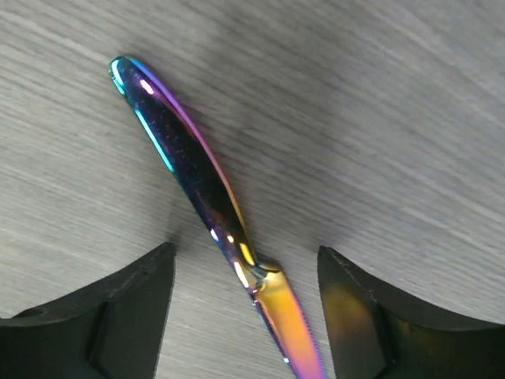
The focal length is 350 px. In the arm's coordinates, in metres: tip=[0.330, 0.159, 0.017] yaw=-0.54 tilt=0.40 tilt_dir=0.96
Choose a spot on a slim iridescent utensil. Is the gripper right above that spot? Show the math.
Slim iridescent utensil: pixel (177, 141)
Going straight down, the gripper lands at: (244, 252)
Offset right in the image ≈ -0.024 m
Offset up in the image ≈ 0.050 m
Image right, in the arm's axes = (cos(yaw), sin(yaw)) = (cos(-0.54), sin(-0.54)) = (0.858, -0.514)
Image up, in the arm's axes = (-sin(yaw), cos(yaw)) = (0.514, 0.858)
Move = offset right × image right + offset up × image up = -0.024 × (0.858, -0.514) + 0.050 × (0.514, 0.858) = (0.005, 0.055) m
New position = tip + move = (0.330, 0.159) + (0.005, 0.055) = (0.335, 0.214) m
Distance to move = √(0.005² + 0.055²) = 0.055 m
Lined up (within 0.02 m)? 0.055 ≥ 0.02, so no
